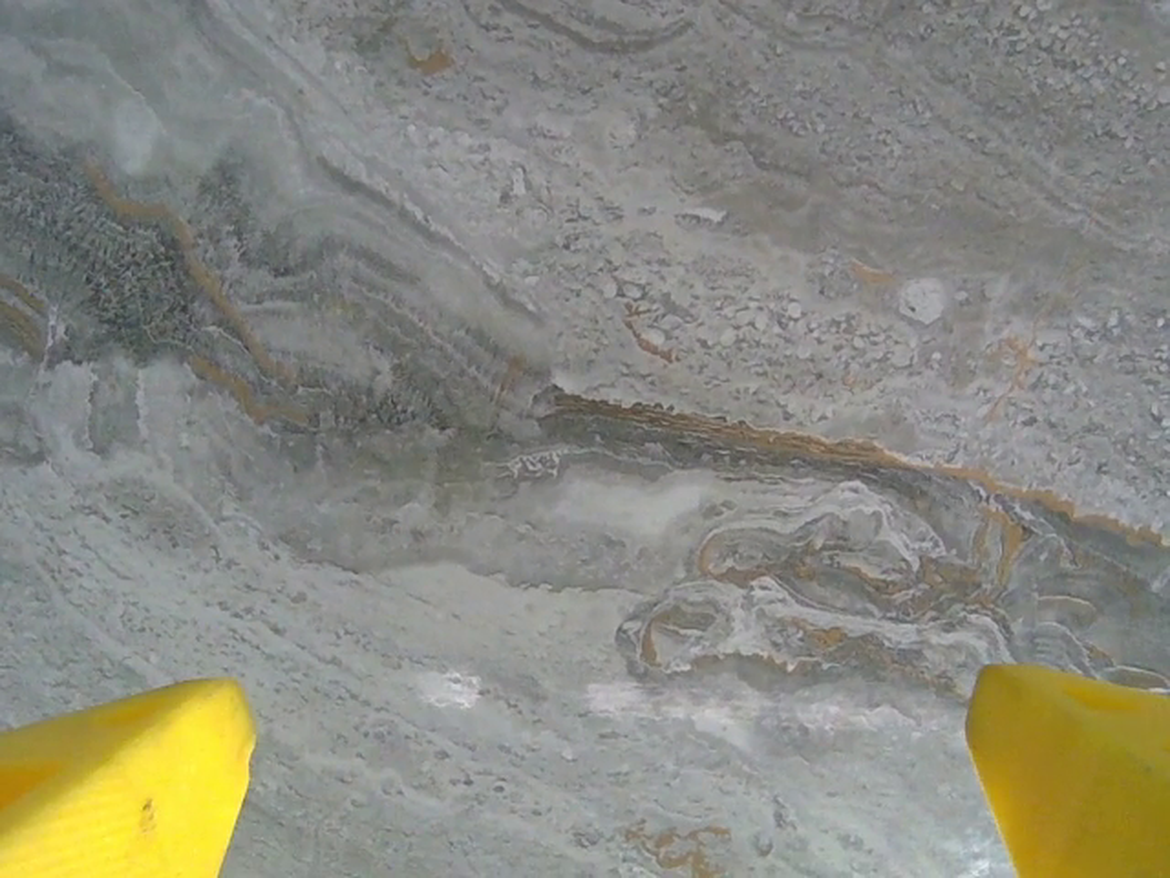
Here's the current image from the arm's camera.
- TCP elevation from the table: 3.2 inches.
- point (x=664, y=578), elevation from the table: 0.0 inches.
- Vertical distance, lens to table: 6.5 inches.
